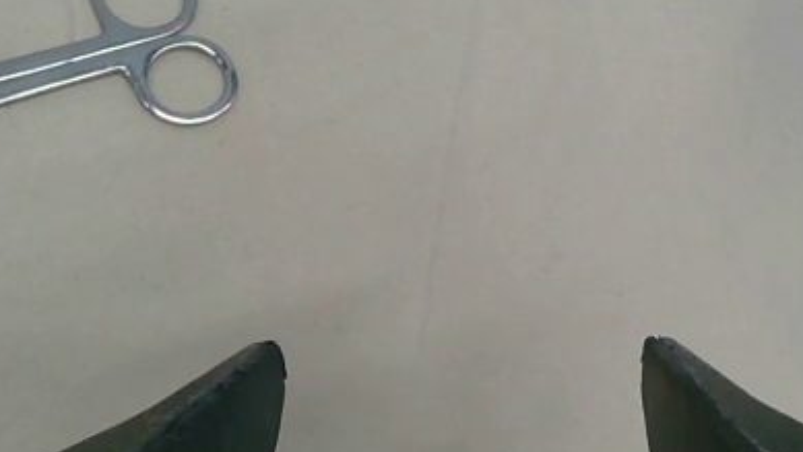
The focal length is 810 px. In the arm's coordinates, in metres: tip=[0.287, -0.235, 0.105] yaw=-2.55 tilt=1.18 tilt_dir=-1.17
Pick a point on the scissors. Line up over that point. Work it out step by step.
Scissors: pixel (126, 48)
Going straight down, the gripper lands at: (335, 391)
Error right in the picture ≈ -0.065 m
Error up in the picture ≈ 0.090 m
Picture right, in the arm's axes = (cos(yaw), sin(yaw)) = (cos(-2.55), sin(-2.55)) = (-0.830, -0.558)
Picture up, in the arm's axes = (-sin(yaw), cos(yaw)) = (0.558, -0.830)
Move = error right × picture right + error up × picture up = -0.065 × (-0.830, -0.558) + 0.090 × (0.558, -0.830) = (0.104, -0.038) m
Goal = tip + move = (0.287, -0.235) + (0.104, -0.038) = (0.391, -0.273) m
Length of the move = √(0.104² + (-0.038)²) = 0.111 m
Lined up to begin with (within 0.02 m)? 0.111 ≥ 0.02, so no
